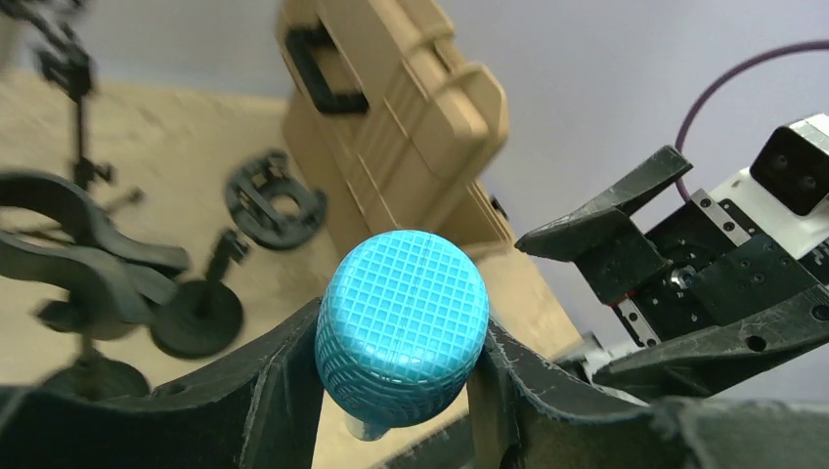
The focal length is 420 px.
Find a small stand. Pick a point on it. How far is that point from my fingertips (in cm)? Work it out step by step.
Where the fingertips would meet: pixel (398, 307), depth ≈ 14.8 cm
Small stand: pixel (196, 326), depth ≈ 51.3 cm
Ahead = object depth − fingertip depth = 51.3 − 14.8 = 36.5 cm
Right of the fingertips ≈ -26.8 cm
Down from the fingertips ≈ 8.5 cm
Total distance = √(ahead² + right² + down²) = √(36.5² + (-26.8)² + 8.5²) = 46.1 cm
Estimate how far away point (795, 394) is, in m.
0.707
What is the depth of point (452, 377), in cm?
8.8
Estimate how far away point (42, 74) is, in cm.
31.5
